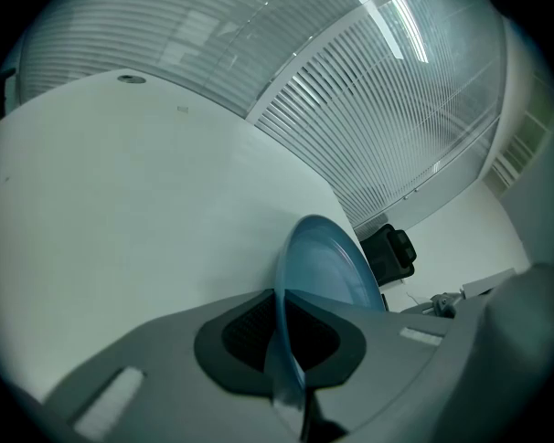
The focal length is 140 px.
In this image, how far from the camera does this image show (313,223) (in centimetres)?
18.2

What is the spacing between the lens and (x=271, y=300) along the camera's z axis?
0.09 m

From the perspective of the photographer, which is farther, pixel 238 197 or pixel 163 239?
pixel 238 197

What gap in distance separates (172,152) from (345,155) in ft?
1.98

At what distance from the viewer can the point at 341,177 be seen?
0.62 metres

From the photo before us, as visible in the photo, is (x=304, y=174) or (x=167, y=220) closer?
(x=167, y=220)

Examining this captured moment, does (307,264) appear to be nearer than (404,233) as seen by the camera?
Yes

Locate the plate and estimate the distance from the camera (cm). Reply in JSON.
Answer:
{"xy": [335, 266], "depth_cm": 20.1}

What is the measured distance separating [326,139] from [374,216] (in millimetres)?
846

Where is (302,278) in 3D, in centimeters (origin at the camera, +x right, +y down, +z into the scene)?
(2.8, 6.3, 14.6)

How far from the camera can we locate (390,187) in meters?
0.74

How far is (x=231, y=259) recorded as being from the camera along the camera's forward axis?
11.5 cm

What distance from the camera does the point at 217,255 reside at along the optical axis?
0.11 metres

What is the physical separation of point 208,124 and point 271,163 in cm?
14.7

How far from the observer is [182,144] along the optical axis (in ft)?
0.46

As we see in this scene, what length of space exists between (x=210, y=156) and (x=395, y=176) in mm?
955

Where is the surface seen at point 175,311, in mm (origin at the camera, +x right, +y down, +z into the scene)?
(-65, 57, 66)

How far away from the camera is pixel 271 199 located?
21.0 centimetres
